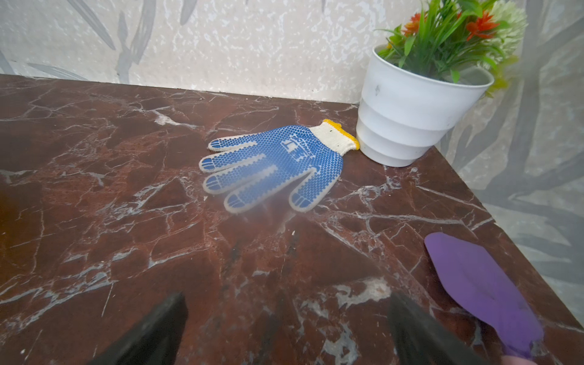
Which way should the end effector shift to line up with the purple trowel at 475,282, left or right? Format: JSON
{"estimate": "right"}
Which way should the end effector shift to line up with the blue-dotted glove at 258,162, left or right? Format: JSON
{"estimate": "left"}
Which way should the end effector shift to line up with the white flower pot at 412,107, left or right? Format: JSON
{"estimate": "right"}
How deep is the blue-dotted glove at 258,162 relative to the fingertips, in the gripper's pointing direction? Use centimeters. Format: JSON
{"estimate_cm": 18.6}
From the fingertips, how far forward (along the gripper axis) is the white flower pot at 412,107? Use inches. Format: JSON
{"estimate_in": 6.7}
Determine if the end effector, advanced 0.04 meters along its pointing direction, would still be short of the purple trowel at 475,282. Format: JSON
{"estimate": true}
